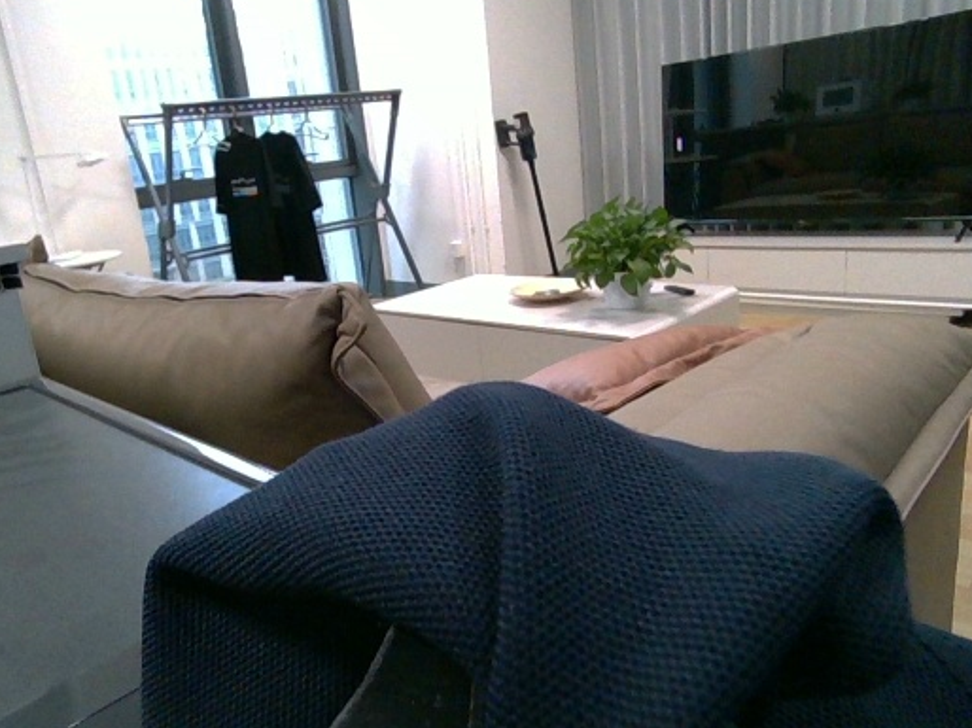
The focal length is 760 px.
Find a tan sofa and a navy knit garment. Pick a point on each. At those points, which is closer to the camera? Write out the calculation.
Tan sofa: pixel (225, 346), depth ≈ 73.6 cm
Navy knit garment: pixel (602, 575), depth ≈ 6.7 cm
Comparison: 6.7 < 73.6
Answer: navy knit garment
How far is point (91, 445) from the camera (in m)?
0.467
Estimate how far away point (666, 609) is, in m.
0.065
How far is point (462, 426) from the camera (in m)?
0.085
